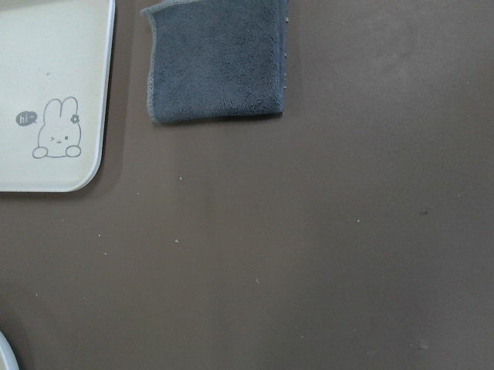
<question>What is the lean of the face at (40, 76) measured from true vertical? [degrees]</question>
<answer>89°.</answer>
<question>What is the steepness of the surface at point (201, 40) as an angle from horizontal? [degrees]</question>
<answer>1°.</answer>
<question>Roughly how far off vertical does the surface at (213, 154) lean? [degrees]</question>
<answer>90°.</answer>
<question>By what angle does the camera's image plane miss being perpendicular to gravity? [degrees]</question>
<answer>18°.</answer>
